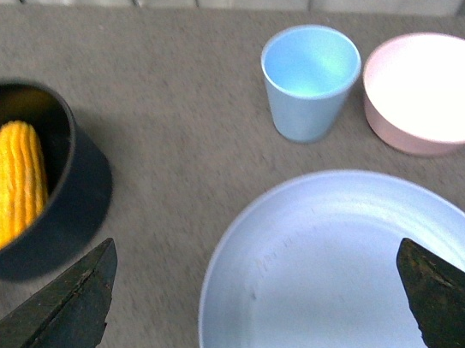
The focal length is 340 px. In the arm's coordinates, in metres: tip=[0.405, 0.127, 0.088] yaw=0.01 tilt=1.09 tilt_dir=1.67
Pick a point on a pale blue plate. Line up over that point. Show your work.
Pale blue plate: pixel (303, 294)
Going straight down, the gripper lands at: (269, 327)
Gap right in the image ≈ 0.027 m
Gap up in the image ≈ 0.023 m
Image right, in the arm's axes = (cos(yaw), sin(yaw)) = (cos(0.01), sin(0.01)) = (1.000, 0.010)
Image up, in the arm's axes = (-sin(yaw), cos(yaw)) = (-0.010, 1.000)
Move = gap right × image right + gap up × image up = 0.027 × (1.000, 0.010) + 0.023 × (-0.010, 1.000) = (0.027, 0.023) m
Goal = tip + move = (0.405, 0.127) + (0.027, 0.023) = (0.432, 0.150) m
Distance to move = √(0.027² + 0.023²) = 0.035 m
Lined up already (within 0.02 m)? 0.035 ≥ 0.02, so no
